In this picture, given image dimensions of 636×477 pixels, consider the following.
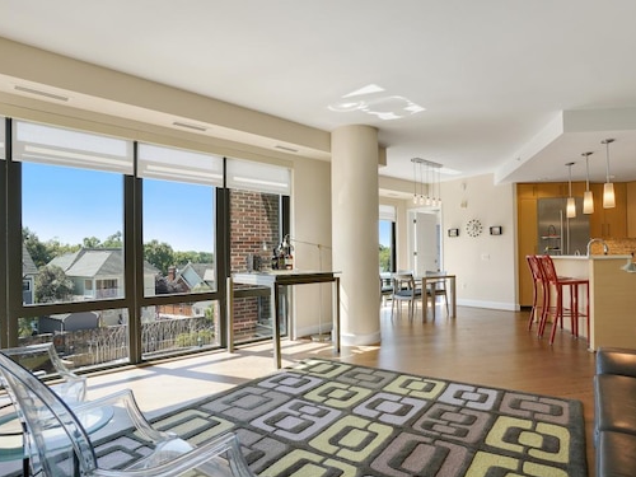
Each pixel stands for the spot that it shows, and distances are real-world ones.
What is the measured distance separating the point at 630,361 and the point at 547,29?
2.38 m

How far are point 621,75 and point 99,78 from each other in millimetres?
4809

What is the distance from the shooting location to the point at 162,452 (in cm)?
158

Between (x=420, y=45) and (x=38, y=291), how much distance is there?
4.08 m

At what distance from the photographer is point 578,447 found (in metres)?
2.13

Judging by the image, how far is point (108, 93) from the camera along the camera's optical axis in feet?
12.1

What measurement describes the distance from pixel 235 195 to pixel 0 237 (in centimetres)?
246

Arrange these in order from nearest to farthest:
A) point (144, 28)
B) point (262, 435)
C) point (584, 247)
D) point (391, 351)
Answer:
point (262, 435), point (144, 28), point (391, 351), point (584, 247)

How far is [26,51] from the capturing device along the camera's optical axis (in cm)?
329

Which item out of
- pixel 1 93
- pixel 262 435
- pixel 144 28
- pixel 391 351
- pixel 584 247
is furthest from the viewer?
pixel 584 247

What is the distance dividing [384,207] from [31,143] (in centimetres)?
683

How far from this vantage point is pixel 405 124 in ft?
16.5

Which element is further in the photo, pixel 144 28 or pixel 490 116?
pixel 490 116

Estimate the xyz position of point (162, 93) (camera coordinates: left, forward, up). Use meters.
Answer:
(1.53, 4.02, 1.43)

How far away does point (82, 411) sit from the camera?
1.73m

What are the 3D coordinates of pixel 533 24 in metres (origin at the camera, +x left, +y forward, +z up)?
(-1.58, 2.82, 1.56)

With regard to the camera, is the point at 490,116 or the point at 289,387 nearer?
the point at 289,387

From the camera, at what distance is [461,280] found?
8522 mm

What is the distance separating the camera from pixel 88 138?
4.13 metres

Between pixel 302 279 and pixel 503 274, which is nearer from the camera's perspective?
pixel 302 279

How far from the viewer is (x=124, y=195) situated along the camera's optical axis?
4.38m

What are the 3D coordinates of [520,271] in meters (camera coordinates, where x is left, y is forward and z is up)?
(-4.10, 7.63, -0.67)

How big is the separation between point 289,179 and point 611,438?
490 cm
